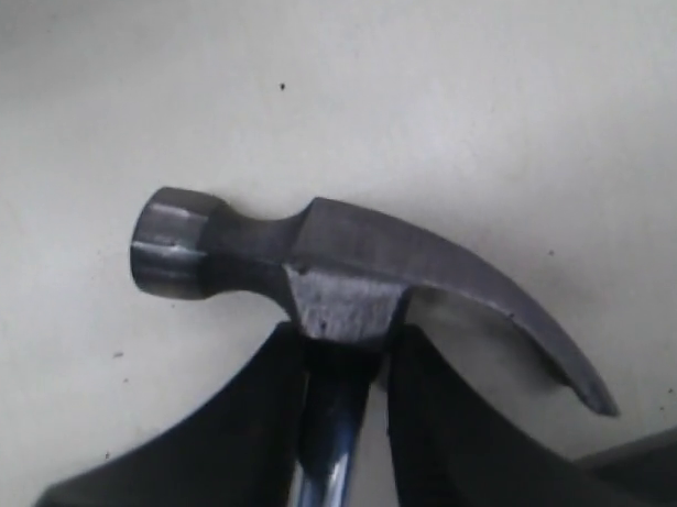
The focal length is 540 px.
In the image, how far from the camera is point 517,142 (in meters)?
0.116

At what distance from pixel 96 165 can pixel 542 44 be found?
0.101 m

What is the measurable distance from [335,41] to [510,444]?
0.087 meters

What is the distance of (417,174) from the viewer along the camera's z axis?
0.118m

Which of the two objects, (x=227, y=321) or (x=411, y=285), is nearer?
(x=411, y=285)

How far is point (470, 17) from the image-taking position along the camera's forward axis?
11.5 cm

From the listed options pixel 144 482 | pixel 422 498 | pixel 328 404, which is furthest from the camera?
pixel 328 404

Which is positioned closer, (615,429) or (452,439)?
(452,439)

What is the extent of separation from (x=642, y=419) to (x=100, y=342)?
4.64 inches

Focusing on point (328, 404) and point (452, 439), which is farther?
point (328, 404)

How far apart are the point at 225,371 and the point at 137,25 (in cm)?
7.9

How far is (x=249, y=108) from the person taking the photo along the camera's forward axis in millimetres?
119

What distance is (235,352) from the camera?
0.122 m

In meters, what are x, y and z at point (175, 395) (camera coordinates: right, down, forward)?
(-0.036, 0.031, 0.120)

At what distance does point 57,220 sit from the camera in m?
0.123

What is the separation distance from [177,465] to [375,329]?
1.82 inches

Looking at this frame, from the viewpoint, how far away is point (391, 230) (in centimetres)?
10.5

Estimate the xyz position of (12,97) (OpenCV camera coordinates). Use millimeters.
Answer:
(-74, -36, 123)

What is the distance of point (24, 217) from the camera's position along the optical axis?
12.4 cm

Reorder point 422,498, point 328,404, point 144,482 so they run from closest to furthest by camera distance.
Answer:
1. point 144,482
2. point 422,498
3. point 328,404

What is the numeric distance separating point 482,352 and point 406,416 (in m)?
0.031

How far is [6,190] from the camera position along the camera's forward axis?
124 millimetres

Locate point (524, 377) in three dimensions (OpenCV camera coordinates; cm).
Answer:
(4.1, 2.7, 12.2)
